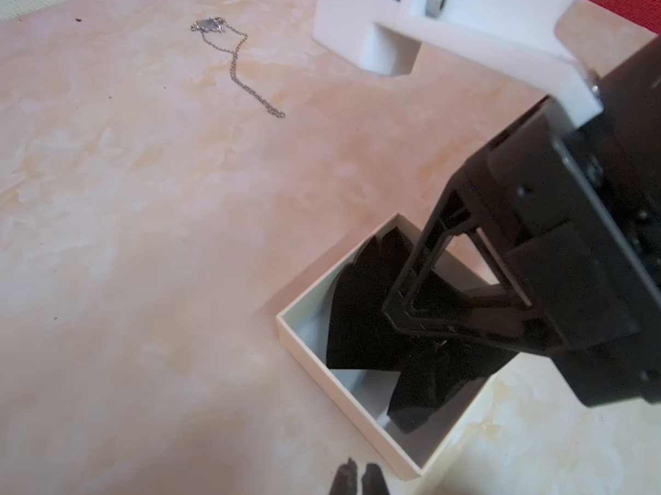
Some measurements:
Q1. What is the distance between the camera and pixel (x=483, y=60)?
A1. 8.1 cm

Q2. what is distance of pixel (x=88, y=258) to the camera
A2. 21.7 cm

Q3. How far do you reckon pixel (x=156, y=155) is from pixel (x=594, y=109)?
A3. 25.6 cm

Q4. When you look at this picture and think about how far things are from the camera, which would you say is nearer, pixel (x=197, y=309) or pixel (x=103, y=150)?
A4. pixel (x=197, y=309)

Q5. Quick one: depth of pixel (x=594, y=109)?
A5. 6.9 cm

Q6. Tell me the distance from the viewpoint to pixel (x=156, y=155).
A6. 26.1 cm

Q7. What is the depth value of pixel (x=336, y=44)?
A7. 10.3 cm

